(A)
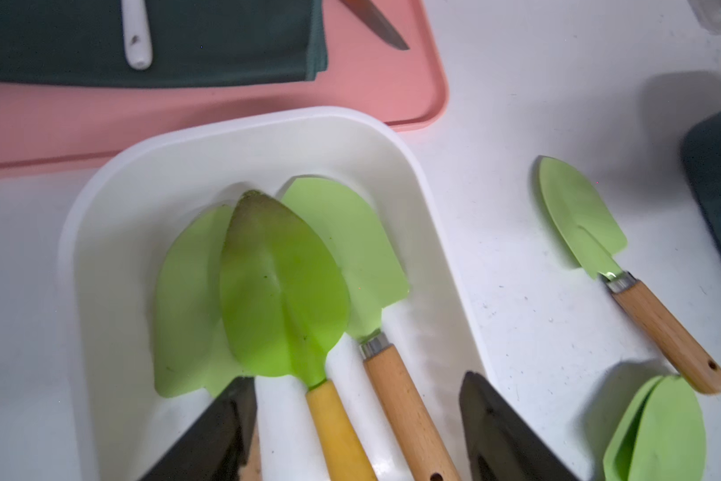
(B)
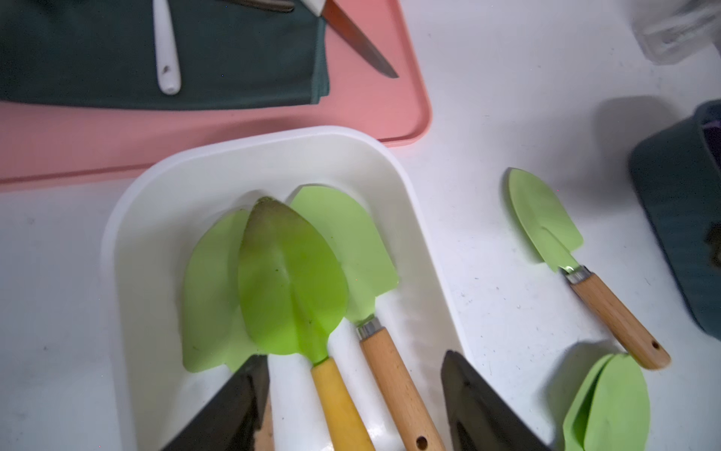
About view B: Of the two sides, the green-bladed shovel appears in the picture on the right.
